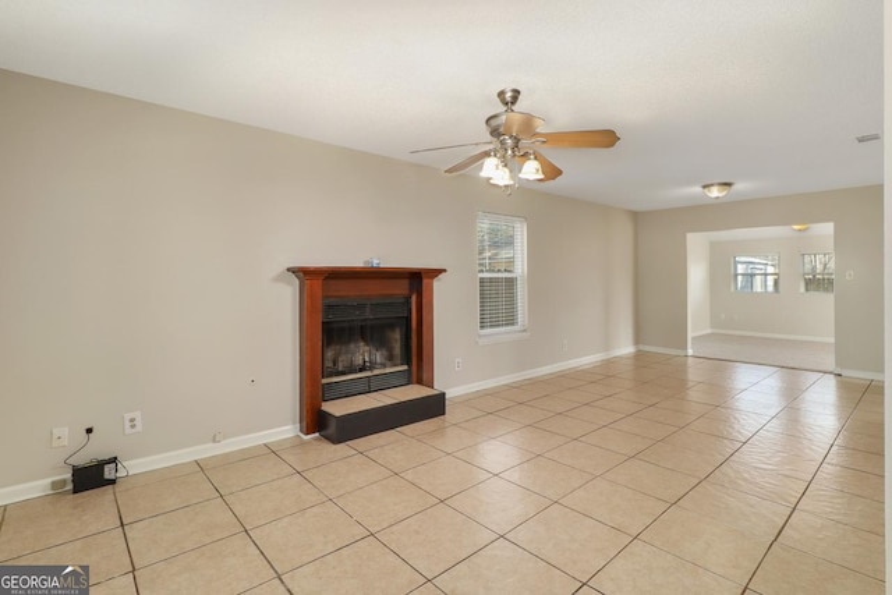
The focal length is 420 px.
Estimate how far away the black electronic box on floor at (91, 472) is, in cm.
258.0
